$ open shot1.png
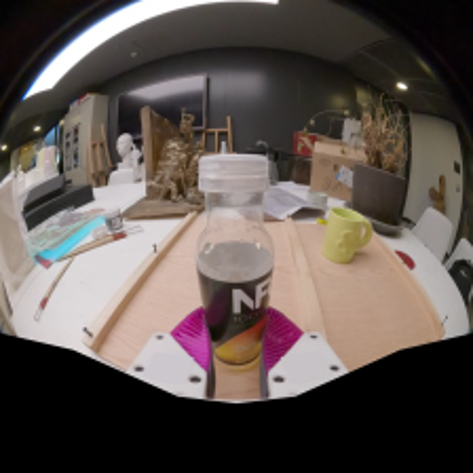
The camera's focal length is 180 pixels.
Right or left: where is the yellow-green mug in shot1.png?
right
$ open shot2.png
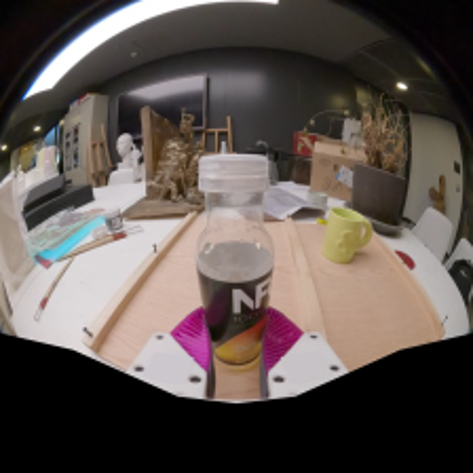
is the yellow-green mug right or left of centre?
right
